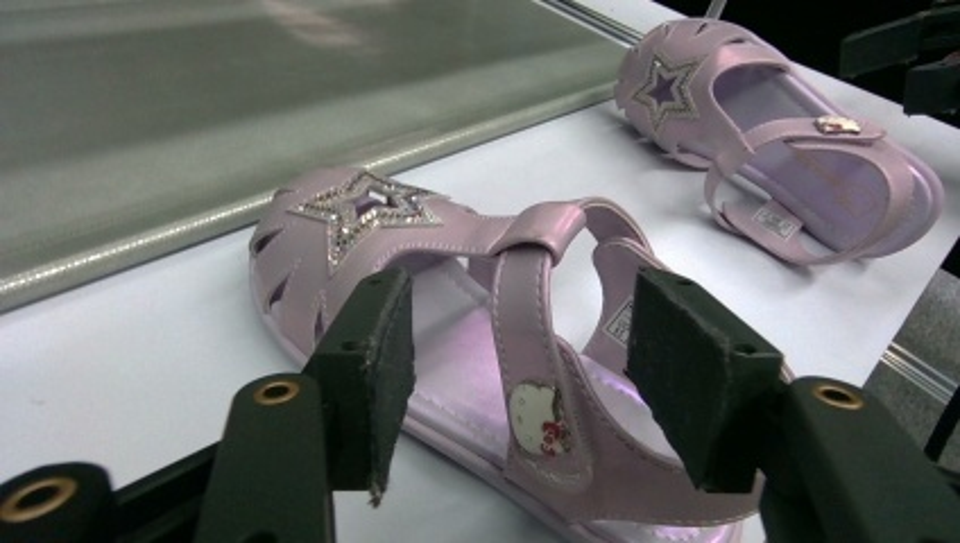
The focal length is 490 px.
(1) the sandal at pixel (714, 96) broader than 0.032 metres
Write 1 for yes and 0 for no.
Solution: 1
(2) Work out how long the sandal at pixel (714, 96) is. [m] Leave out the unit.
Solution: 0.164
(3) Quick one: depth of the sandal at pixel (714, 96) (m)? Leave out the unit.
Solution: 0.259
